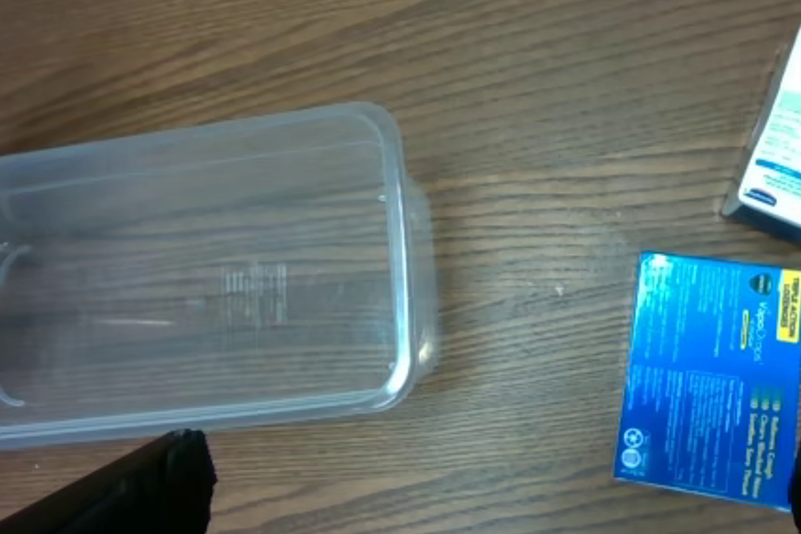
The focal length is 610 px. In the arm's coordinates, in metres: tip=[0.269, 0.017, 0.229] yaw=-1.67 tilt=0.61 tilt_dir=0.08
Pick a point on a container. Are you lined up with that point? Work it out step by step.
Container: at (200, 256)
Spot straight below the gripper: (550, 381)
Error right in the picture ≈ -0.214 m
Error up in the picture ≈ 0.072 m
Picture right, in the arm's axes = (cos(yaw), sin(yaw)) = (cos(-1.67), sin(-1.67)) = (-0.099, -0.995)
Picture up, in the arm's axes = (-sin(yaw), cos(yaw)) = (0.995, -0.099)
Move = error right * picture right + error up * picture up = -0.214 * (-0.099, -0.995) + 0.072 * (0.995, -0.099) = (0.093, 0.206) m
Goal = tip + move = (0.269, 0.017) + (0.093, 0.206) = (0.362, 0.223) m
Length of the move = sqrt(0.093^2 + 0.206^2) = 0.226 m
Lined up (within 0.02 m)? 0.226 >= 0.02, so no
